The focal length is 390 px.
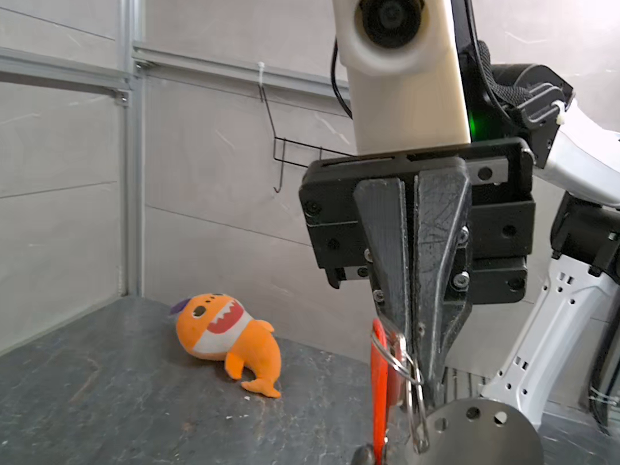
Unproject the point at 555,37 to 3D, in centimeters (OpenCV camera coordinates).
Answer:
(40.4, -30.0, 58.3)

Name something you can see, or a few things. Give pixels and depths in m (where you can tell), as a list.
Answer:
- red-tagged key (380, 397)
- small split ring (400, 359)
- desk (69, 463): 0.515 m

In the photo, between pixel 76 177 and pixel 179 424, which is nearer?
pixel 179 424

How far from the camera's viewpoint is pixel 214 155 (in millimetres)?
850

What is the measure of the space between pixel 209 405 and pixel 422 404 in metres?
0.589

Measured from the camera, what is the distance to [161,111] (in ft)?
2.848

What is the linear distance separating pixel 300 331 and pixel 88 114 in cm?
55.9

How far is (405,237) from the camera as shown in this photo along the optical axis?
132mm

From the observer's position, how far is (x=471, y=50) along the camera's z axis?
8.79 inches

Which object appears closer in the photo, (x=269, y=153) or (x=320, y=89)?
(x=320, y=89)

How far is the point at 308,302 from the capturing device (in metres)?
0.847

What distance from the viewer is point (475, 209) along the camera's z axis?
157 mm

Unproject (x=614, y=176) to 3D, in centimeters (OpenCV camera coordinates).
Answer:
(28.5, -5.0, 31.8)

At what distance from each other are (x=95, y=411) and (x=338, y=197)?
586 mm

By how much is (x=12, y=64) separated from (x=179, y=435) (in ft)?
1.798

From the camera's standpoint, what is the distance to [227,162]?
844mm

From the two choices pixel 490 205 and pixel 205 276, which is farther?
pixel 205 276

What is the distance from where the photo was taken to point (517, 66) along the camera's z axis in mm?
228
